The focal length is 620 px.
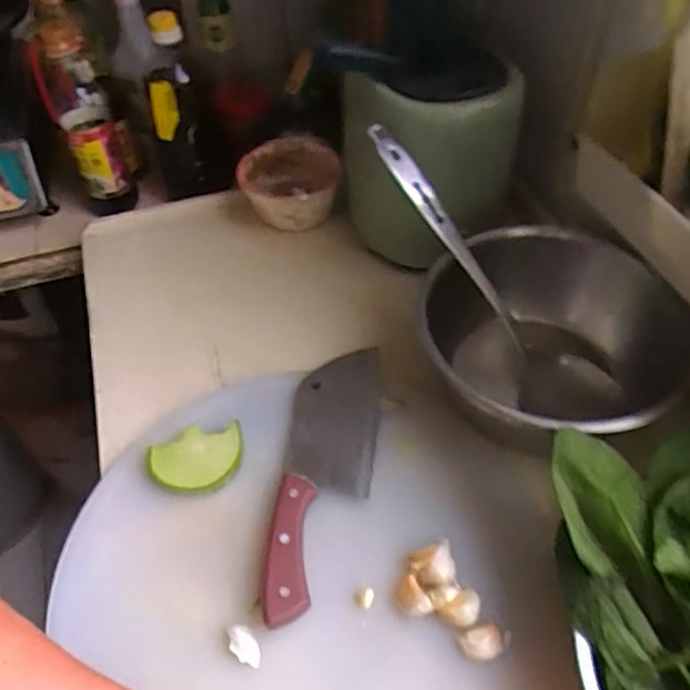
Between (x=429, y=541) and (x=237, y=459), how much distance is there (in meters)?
0.173

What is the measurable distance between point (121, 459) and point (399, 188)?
1.163ft

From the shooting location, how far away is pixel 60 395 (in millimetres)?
1034

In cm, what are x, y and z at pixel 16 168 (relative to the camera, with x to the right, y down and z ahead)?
(-43.2, -23.3, 81.8)

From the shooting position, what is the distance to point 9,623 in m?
0.300

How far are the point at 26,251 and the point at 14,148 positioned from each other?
0.439ft

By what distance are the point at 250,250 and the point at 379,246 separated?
0.166m

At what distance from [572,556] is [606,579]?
0.086ft

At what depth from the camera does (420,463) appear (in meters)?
0.542

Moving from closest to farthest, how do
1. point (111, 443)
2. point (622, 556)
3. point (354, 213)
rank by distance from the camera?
point (622, 556)
point (111, 443)
point (354, 213)

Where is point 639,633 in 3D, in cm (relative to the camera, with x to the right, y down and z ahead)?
(18.0, 17.6, 38.0)

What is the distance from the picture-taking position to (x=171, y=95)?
712mm

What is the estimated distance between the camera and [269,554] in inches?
18.85

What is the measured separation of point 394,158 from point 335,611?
393 mm

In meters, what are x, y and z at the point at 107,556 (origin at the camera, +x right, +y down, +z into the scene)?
(-0.187, 0.166, 0.489)

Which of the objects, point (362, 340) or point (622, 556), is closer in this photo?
point (622, 556)

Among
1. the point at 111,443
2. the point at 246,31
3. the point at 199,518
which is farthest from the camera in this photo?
the point at 246,31

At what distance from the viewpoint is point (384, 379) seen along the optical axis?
0.597 metres

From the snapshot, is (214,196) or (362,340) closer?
(362,340)

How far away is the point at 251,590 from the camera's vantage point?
18.42 inches

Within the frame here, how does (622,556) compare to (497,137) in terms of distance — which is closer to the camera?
(622,556)

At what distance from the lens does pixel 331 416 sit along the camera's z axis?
0.576 meters

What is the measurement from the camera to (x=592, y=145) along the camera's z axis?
0.547m
